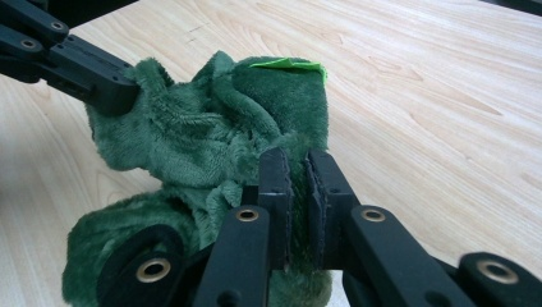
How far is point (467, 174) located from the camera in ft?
0.672

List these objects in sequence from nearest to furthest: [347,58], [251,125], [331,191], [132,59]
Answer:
1. [331,191]
2. [251,125]
3. [347,58]
4. [132,59]

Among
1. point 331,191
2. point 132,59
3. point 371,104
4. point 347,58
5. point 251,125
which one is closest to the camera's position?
point 331,191

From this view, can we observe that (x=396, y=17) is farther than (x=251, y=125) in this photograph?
Yes

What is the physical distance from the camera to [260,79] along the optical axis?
141 millimetres

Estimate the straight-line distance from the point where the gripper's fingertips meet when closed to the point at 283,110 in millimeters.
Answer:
28

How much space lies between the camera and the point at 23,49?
0.121 metres

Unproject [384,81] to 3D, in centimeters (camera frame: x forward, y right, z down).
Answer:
(27.5, 11.3, -7.1)

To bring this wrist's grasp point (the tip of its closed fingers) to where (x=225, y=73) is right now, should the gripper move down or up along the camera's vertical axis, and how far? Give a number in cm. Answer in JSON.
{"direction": "up", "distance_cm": 5.1}

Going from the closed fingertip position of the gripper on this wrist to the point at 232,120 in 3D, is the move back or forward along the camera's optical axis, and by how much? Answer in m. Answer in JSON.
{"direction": "forward", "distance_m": 0.024}

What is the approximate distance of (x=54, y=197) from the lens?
0.222 m

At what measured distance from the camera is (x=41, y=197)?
0.223 metres

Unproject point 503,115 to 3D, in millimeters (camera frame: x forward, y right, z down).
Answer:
(236, 199, -32)

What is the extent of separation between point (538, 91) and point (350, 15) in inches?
8.35

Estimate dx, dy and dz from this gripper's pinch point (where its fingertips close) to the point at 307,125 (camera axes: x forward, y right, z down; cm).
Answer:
(0.3, 0.6, -1.8)

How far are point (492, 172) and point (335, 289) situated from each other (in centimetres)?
14.8

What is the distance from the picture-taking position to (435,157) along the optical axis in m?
0.216

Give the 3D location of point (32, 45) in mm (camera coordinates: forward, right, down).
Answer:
(126, -108, -49)

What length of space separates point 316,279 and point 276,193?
0.035 meters

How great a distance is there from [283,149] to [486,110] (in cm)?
23.5

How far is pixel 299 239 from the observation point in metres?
0.088

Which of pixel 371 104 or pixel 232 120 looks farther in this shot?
pixel 371 104

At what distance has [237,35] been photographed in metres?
0.349

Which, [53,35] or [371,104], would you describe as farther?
[371,104]

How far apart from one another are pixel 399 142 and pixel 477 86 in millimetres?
110

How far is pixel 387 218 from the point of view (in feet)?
0.227

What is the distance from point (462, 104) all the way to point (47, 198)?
36.1 cm
